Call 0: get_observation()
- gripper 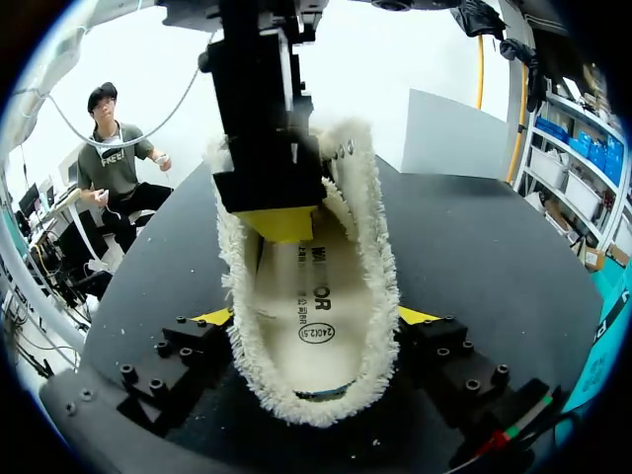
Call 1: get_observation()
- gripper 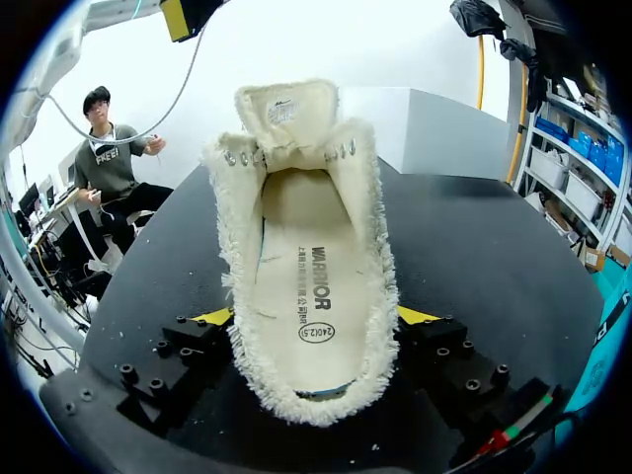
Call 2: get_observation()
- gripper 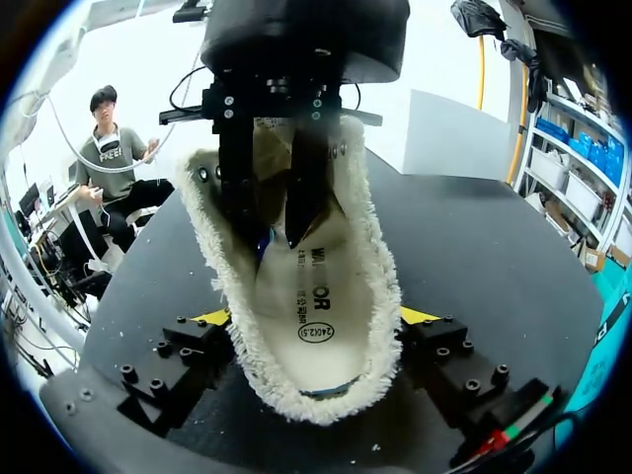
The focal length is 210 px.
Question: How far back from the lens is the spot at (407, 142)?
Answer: 27.4 centimeters

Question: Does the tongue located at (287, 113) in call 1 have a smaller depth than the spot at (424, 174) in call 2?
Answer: yes

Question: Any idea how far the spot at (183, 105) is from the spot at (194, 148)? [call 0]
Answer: 36.2 centimeters

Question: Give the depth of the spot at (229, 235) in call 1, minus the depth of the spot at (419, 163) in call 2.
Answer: -21.1 centimeters

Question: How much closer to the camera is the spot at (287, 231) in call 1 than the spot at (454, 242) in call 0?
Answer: 2.5 centimeters

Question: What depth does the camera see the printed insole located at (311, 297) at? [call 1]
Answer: 11.0 centimeters

